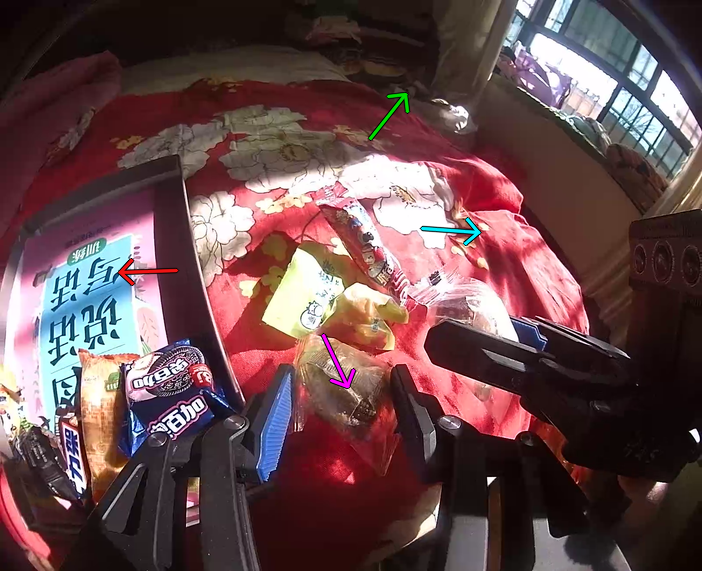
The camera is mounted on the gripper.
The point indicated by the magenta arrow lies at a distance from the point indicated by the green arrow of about 160.5 centimetres.
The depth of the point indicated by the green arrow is 115.4 centimetres.
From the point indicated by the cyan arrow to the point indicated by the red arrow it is 38.4 centimetres.
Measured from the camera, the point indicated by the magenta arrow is 11.4 centimetres away.
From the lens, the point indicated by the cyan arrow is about 30.5 centimetres away.
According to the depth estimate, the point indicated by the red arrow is 16.6 centimetres from the camera.
